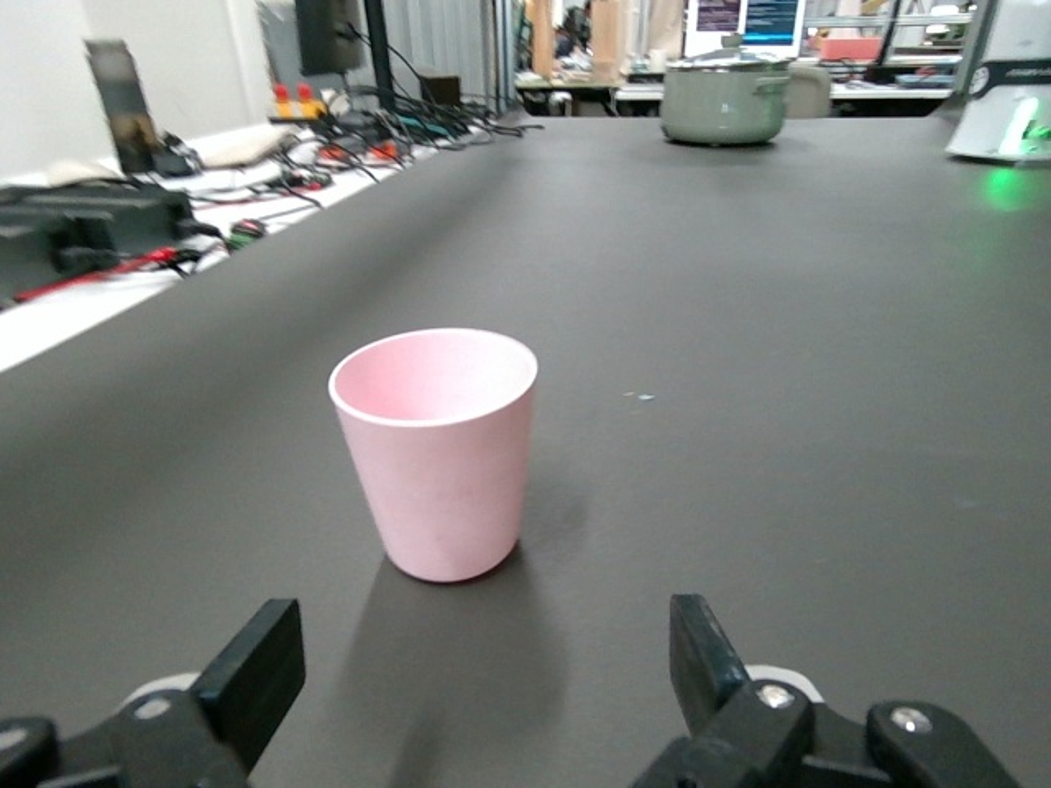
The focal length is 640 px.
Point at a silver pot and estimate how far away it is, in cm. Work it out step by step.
Pixel: (725, 97)
Opposite edges: (665, 91), (783, 101)
Apparent size = √((783 - 665)² + (101 - 91)²) = 118 px
Real size ≈ 22.5 cm
Distance = focal length · real size / apparent size = 640 · 22.5 / 118 = 122.0 cm
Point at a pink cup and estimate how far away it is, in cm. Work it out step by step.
Pixel: (432, 403)
Opposite edges: (432, 330), (432, 580)
Apparent size = 580 - 330 = 250 px
Real size ≈ 10.2 cm
Distance = focal length · real size / apparent size = 640 · 10.2 / 250 = 26.1 cm
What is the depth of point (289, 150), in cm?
134.1
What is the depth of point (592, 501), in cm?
29.6
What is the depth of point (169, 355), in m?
0.45
